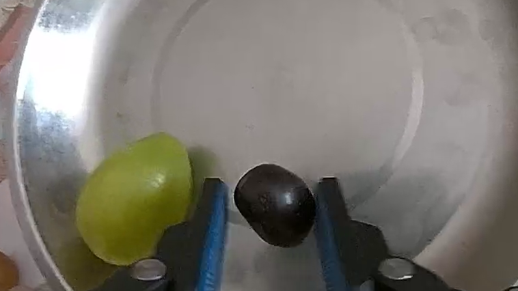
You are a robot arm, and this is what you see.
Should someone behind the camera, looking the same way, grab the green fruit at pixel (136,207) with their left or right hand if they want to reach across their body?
Right.
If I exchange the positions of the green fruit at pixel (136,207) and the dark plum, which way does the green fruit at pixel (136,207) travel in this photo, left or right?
Right.
